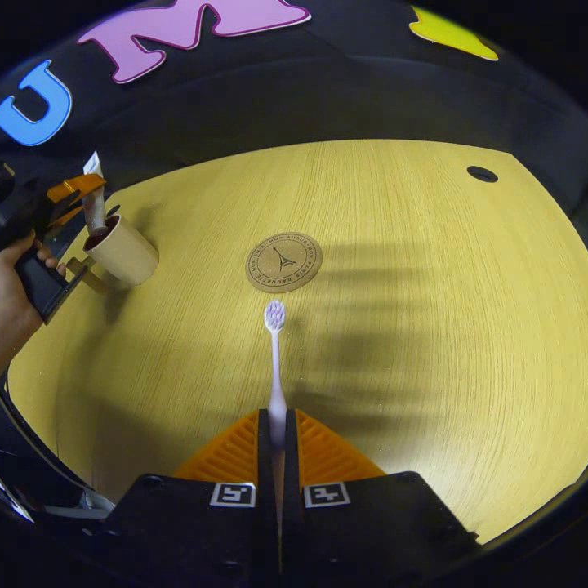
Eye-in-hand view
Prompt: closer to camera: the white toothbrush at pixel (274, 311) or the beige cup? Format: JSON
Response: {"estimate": "white toothbrush"}

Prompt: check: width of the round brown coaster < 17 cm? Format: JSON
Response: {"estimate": true}

